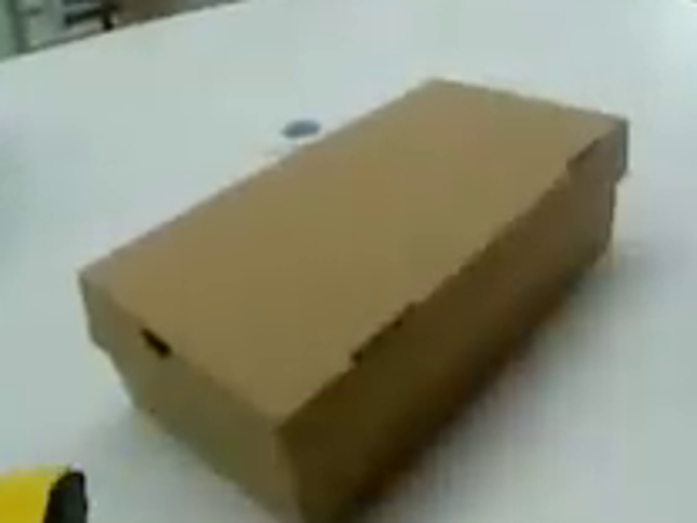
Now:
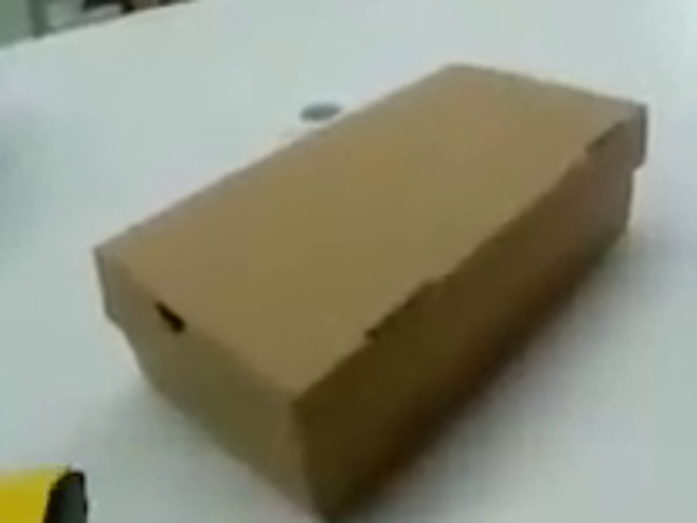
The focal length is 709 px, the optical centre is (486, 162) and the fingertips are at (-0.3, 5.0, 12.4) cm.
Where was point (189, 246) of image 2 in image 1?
[172, 268]
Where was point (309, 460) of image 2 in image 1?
[298, 483]
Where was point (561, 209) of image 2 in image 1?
[543, 226]
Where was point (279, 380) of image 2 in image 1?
[265, 406]
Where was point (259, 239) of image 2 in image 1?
[243, 263]
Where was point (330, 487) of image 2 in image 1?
[319, 507]
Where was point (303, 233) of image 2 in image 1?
[286, 256]
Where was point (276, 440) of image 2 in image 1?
[264, 465]
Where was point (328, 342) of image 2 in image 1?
[313, 366]
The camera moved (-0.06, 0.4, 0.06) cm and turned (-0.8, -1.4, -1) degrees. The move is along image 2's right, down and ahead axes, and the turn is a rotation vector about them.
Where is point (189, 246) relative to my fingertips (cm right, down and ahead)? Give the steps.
Match in image 1: (172, 268)
Lens distortion: too large to triangulate
Estimated depth ≈ 31.4 cm
Right of the camera ≈ -14.1 cm
Down from the camera ≈ 4.0 cm
Offset = (right, down, depth) − fingertips = (-14.1, 4.0, 31.4) − (-0.3, 5.0, 12.4) = (-13.8, -1.0, 19.0) cm
Would the fingertips close on that exact spot? no
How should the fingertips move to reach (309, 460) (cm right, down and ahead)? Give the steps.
Match in image 1: (298, 483)
Lens distortion: too large to triangulate
Estimated depth ≈ 25.4 cm
Right of the camera ≈ -6.9 cm
Down from the camera ≈ 11.7 cm
Offset = (right, down, depth) − fingertips = (-6.9, 11.7, 25.4) − (-0.3, 5.0, 12.4) = (-6.6, 6.7, 13.0) cm
Would the fingertips close on that exact spot? no
